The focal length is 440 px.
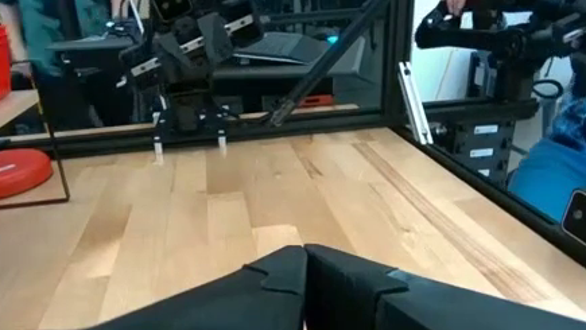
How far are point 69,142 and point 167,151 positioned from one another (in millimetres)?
201

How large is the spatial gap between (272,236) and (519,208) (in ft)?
0.985

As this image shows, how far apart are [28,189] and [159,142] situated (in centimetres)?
24.2

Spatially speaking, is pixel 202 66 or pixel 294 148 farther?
pixel 294 148

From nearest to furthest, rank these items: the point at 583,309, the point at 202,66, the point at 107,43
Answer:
the point at 583,309 < the point at 202,66 < the point at 107,43

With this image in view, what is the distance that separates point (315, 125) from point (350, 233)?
15.69 inches

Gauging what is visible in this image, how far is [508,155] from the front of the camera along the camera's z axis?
0.937m

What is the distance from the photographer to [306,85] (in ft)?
2.752

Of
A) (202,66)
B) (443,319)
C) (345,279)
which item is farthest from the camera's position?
(202,66)

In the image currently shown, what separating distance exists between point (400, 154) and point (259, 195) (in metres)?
0.289

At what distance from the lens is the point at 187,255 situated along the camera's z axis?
0.477m

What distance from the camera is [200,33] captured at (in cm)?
55.8

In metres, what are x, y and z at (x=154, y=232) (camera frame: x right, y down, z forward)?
(-0.174, 0.084, 0.530)

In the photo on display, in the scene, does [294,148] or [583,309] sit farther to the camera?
[294,148]

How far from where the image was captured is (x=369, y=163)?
2.421ft

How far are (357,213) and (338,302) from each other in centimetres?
49.6

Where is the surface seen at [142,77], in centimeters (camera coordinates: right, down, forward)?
(-20.0, -11.6, 57.1)

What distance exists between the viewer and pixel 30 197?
63.5 centimetres

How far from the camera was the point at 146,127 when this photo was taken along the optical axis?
0.901 metres

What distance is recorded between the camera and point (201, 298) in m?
0.060

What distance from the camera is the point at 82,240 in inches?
20.11

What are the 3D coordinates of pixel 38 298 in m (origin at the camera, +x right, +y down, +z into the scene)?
(-0.246, 0.128, 0.396)

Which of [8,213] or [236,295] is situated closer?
[236,295]
